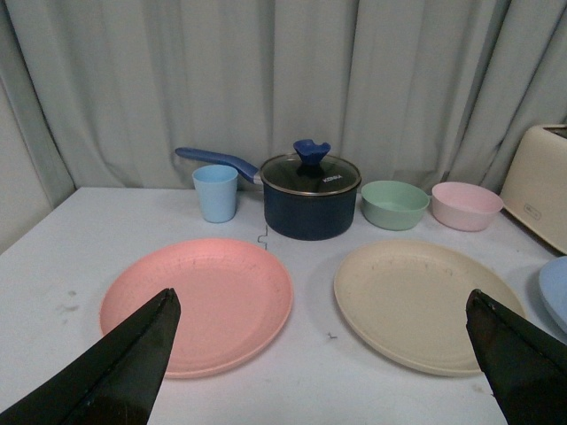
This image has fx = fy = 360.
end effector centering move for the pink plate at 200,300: left by 11.4 centimeters, then down by 24.7 centimeters
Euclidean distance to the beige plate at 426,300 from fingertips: 40.3 centimeters
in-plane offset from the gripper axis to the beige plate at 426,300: right by 17.6 centimeters, then down by 25.0 centimeters
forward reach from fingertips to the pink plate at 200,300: 26.0 centimeters
